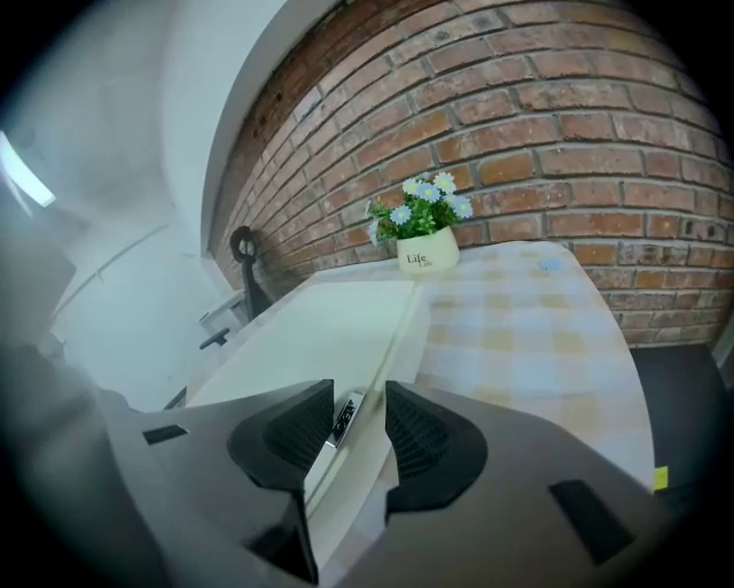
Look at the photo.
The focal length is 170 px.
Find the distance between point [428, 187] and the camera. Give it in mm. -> About 226 mm from the camera.
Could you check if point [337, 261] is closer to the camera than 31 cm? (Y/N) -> N
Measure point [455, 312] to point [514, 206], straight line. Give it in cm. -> Just about 25 cm.
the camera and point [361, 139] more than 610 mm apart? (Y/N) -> N
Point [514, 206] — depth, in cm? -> Roughly 25 cm from the viewpoint.
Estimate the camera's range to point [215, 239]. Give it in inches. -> Approximately 57 in.
